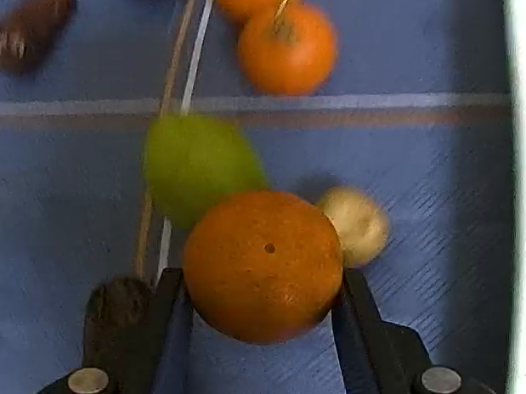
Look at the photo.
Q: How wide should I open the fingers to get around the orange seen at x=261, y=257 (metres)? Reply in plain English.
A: The span of the orange seen at x=261, y=257 from edge to edge is 0.035 meters.
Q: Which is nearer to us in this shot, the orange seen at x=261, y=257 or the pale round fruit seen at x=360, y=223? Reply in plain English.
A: In the comparison between the orange seen at x=261, y=257 and the pale round fruit seen at x=360, y=223, the closer to the camera is the orange.
